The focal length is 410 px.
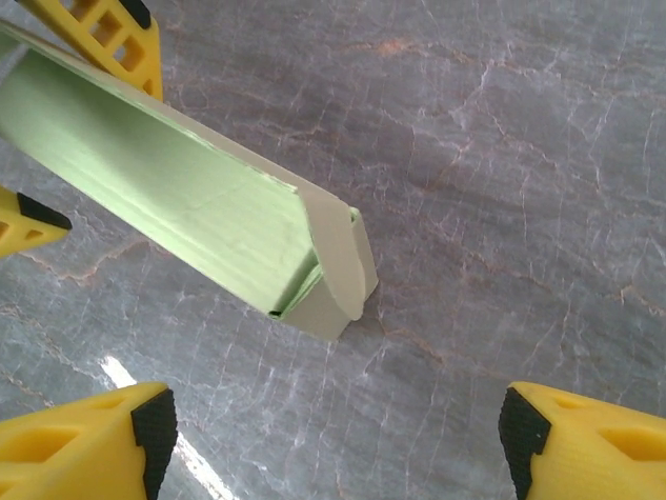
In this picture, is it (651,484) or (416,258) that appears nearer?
(651,484)

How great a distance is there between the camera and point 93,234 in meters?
0.25

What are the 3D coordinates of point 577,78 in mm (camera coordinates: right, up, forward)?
(141, 99, 234)

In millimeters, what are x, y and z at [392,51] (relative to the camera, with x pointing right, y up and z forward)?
(38, 126, 259)

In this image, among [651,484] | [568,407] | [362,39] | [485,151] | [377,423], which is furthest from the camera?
[362,39]

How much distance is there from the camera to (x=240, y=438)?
0.678 ft

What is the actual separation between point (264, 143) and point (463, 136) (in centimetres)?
11.9

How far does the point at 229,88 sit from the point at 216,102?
1.3cm

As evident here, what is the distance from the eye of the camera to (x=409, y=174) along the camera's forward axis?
9.18 inches

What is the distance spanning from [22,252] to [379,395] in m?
0.23

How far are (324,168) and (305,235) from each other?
0.13m

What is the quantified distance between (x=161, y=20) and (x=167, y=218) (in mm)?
234

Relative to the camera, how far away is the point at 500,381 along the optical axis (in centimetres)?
19.6

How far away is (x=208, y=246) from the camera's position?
13.2 centimetres

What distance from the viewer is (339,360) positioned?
21.0 centimetres

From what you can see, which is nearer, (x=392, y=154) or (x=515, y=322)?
(x=515, y=322)

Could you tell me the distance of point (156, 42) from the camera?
157mm

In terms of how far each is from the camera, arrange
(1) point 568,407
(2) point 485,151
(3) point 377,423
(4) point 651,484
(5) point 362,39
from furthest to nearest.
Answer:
(5) point 362,39, (2) point 485,151, (3) point 377,423, (1) point 568,407, (4) point 651,484

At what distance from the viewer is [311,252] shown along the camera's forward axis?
0.402 ft

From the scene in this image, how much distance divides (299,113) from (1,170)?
0.685 ft

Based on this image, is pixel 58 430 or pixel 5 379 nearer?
pixel 58 430

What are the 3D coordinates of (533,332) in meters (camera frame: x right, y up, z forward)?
(0.098, -0.040, 0.200)

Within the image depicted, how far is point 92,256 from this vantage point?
0.817 ft
